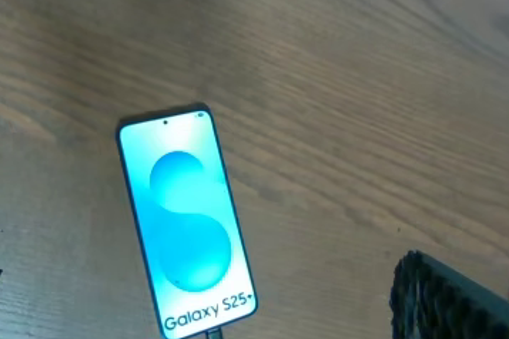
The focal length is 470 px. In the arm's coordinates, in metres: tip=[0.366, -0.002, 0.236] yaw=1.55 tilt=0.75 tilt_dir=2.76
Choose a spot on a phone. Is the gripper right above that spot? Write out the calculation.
Phone: at (183, 207)
Going straight down, the gripper lands at: (78, 240)
Gap right in the image ≈ 0.072 m
Gap up in the image ≈ 0.024 m
Image right, in the arm's axes = (cos(yaw), sin(yaw)) = (cos(1.55), sin(1.55)) = (0.021, 1.000)
Image up, in the arm's axes = (-sin(yaw), cos(yaw)) = (-1.000, 0.021)
Move = gap right × image right + gap up × image up = 0.072 × (0.021, 1.000) + 0.024 × (-1.000, 0.021) = (-0.022, 0.073) m
New position = tip + move = (0.366, -0.002) + (-0.022, 0.073) = (0.344, 0.071) m
Distance to move = √((-0.022)² + 0.073²) = 0.076 m
Lined up (within 0.02 m)? 0.076 ≥ 0.02, so no
